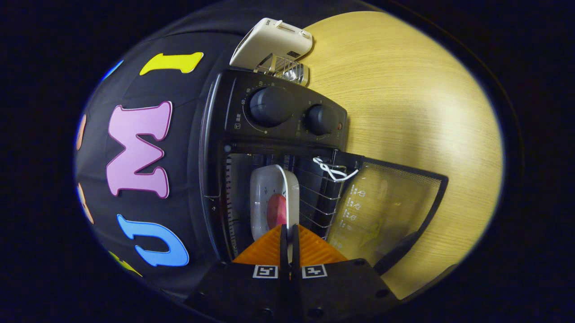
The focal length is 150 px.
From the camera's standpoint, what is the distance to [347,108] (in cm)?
21.1

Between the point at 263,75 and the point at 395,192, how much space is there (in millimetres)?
220

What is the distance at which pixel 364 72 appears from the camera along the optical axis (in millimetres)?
179

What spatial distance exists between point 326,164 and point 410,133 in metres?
0.133

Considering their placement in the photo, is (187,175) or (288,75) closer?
(288,75)

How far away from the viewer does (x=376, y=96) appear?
17.3 centimetres

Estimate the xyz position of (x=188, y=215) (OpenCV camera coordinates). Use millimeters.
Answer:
(-400, 232, 417)

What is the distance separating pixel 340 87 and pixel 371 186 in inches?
7.91

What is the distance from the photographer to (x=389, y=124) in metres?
0.164

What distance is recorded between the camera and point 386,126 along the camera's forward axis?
0.167 meters

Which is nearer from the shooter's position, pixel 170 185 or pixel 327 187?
pixel 327 187

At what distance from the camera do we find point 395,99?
151mm

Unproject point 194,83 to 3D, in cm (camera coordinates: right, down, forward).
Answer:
(-39.7, -37.6, 39.4)

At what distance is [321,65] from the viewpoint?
0.243 m

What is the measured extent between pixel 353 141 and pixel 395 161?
0.243 ft

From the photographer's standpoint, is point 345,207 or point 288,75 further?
point 288,75

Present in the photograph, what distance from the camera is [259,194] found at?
190 mm
